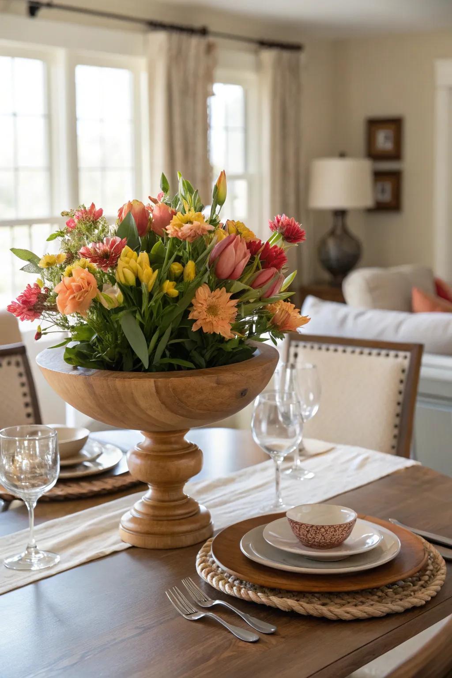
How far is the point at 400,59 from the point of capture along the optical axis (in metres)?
6.79

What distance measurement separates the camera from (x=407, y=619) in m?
1.06

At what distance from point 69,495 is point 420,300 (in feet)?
9.60

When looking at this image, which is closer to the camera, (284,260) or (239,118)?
(284,260)

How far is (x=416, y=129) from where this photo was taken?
678 cm

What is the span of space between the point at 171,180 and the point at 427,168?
257 centimetres

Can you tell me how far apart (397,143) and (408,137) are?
10 cm

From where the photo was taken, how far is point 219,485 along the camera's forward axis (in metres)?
1.63

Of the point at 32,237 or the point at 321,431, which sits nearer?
the point at 321,431

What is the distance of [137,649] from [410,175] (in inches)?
250

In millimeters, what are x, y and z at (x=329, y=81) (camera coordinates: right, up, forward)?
(907, 2256, 7070)

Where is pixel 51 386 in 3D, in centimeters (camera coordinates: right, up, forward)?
(-29, -8, 133)

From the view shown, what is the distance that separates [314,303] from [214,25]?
10.00 ft

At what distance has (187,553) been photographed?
4.28 ft

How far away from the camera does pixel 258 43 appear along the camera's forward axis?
6.09 metres

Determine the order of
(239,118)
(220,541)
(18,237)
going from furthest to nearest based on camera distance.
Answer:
(239,118) → (18,237) → (220,541)

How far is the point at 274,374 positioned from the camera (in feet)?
7.14

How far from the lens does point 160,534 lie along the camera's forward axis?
4.36 ft

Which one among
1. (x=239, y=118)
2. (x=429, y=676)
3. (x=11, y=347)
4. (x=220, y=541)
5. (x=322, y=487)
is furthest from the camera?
(x=239, y=118)

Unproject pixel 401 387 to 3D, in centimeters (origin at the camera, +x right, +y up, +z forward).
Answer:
(45, -13, 209)

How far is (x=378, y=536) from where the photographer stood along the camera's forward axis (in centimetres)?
122

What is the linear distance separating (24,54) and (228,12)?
1.74 meters

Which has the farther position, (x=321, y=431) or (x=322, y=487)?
(x=321, y=431)
